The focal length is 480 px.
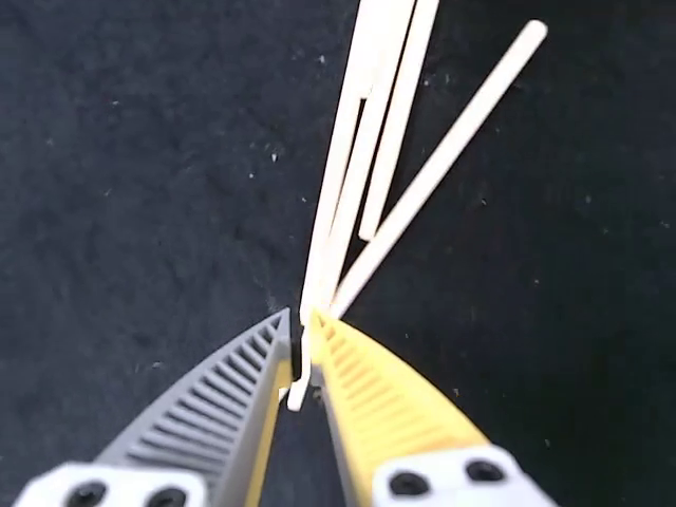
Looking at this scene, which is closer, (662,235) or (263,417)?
(263,417)

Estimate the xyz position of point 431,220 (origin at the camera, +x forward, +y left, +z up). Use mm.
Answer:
(151, -33, 9)

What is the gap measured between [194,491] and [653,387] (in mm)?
153

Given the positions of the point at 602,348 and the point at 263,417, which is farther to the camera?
the point at 602,348

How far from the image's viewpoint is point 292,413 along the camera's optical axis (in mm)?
155

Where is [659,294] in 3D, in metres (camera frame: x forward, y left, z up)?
(0.154, -0.106, -0.015)

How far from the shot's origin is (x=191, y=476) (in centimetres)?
7.0

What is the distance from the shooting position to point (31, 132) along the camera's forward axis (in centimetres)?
14.8

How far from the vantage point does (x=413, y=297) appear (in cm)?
15.3

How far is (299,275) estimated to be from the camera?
15.2 cm

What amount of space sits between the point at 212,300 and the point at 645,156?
14.3cm

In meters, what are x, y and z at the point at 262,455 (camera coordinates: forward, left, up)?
(0.102, 0.013, -0.044)

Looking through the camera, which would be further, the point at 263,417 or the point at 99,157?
the point at 99,157

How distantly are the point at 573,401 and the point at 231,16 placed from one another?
161 millimetres

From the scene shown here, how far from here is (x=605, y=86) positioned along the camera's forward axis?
0.484ft

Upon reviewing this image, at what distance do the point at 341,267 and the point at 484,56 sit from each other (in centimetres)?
7.8

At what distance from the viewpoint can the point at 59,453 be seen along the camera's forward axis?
157 millimetres

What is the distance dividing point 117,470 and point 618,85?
0.540 feet

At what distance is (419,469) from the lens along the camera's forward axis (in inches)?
2.91

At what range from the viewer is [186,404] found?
3.66 inches
